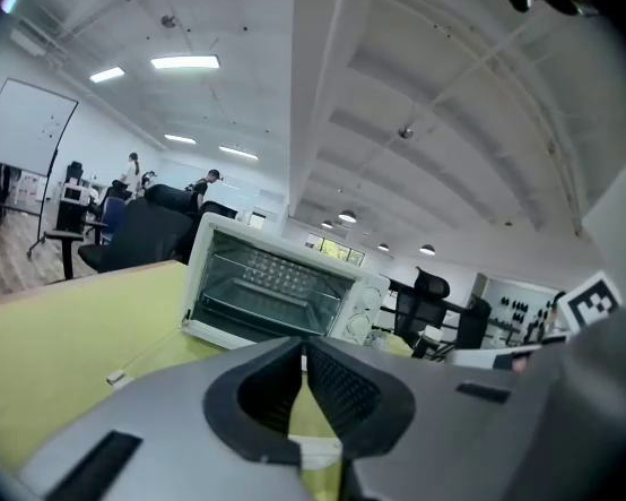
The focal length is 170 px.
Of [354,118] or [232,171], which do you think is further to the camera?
[232,171]

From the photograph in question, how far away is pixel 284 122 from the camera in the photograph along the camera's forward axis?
3.224 m

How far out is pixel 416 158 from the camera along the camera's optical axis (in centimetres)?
310.9

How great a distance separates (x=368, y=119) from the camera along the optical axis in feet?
8.640

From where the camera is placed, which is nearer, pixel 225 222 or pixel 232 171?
pixel 225 222

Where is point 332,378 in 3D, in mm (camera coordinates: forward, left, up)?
(79, -11, -68)

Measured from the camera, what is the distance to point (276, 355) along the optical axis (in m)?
0.079

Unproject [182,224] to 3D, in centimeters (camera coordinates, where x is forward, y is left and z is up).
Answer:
(92.6, 83.8, 17.2)

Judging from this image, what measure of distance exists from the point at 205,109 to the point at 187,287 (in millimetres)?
4874

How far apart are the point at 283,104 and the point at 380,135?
6.480 feet

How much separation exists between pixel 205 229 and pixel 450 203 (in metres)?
5.377

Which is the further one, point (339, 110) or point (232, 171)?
point (232, 171)

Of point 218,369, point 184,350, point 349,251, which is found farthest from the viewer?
point 349,251

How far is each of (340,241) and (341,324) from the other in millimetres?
5931

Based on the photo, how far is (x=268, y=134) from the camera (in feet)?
12.095

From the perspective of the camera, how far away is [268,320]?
0.388 meters

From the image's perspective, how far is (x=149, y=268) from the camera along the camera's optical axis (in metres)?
0.474

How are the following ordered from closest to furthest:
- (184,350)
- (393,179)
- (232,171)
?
(184,350) < (393,179) < (232,171)

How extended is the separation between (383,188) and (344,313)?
491.3cm

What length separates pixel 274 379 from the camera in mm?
73

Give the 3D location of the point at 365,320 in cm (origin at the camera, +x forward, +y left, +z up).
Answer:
(36.2, -11.9, -15.7)

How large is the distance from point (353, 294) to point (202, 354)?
33.8cm

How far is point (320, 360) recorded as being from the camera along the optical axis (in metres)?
0.091
